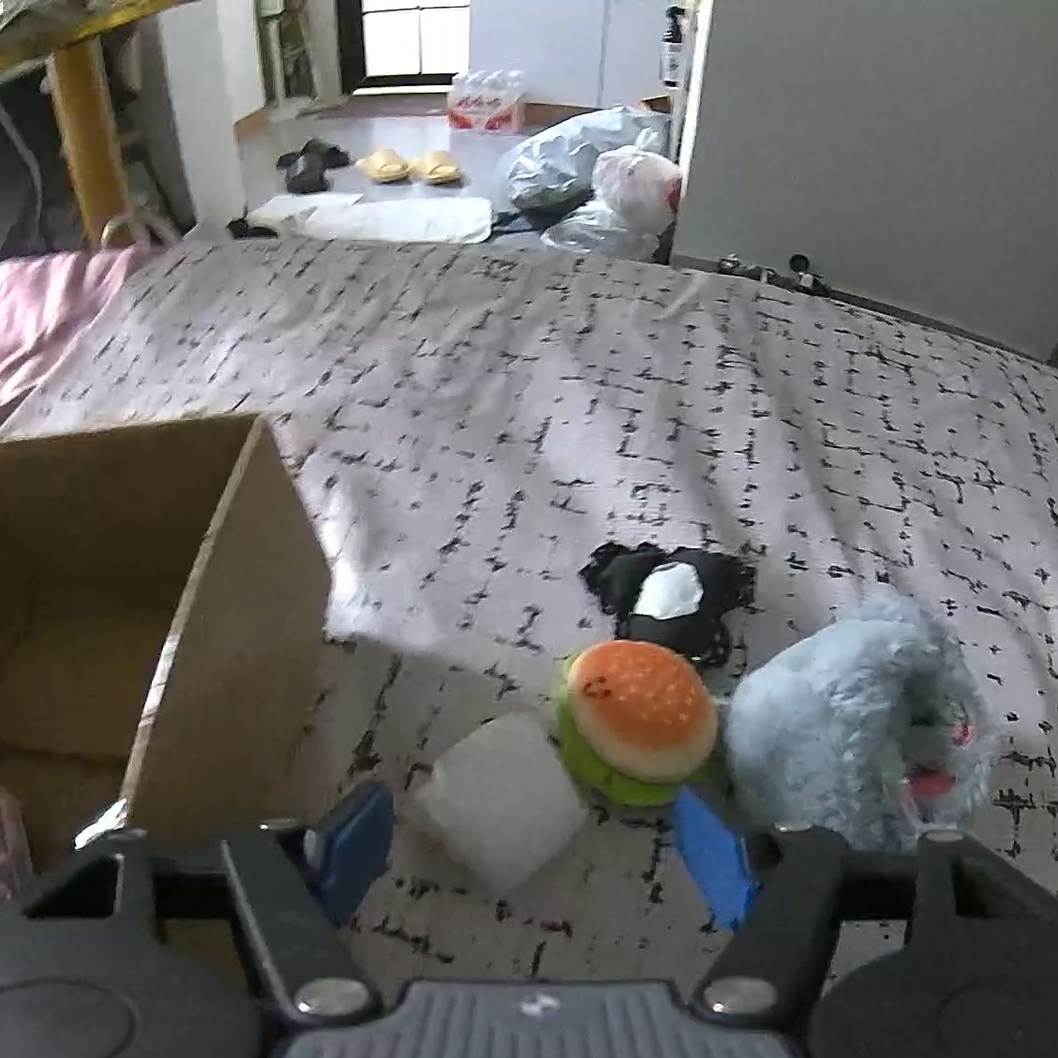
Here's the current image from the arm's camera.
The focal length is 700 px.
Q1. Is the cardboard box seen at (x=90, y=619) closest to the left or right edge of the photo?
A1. Left

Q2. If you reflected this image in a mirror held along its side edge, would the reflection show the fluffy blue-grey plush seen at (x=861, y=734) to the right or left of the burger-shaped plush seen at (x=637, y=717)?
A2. Left

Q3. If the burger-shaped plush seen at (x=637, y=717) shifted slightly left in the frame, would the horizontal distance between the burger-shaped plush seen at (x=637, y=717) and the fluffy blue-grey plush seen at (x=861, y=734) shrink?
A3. No

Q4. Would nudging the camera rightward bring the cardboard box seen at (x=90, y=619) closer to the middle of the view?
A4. No

